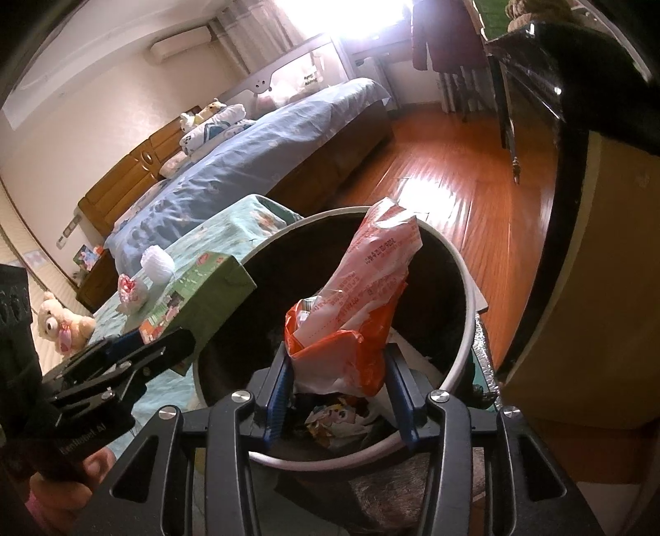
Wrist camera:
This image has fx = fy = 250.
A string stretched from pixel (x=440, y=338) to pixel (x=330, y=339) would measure ten centimetres.
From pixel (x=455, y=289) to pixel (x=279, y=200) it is ninety centimetres.
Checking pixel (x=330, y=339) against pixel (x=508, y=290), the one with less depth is pixel (x=330, y=339).
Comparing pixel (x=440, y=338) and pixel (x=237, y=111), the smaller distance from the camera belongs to pixel (x=440, y=338).
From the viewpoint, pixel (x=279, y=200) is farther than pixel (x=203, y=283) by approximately eighty centimetres.
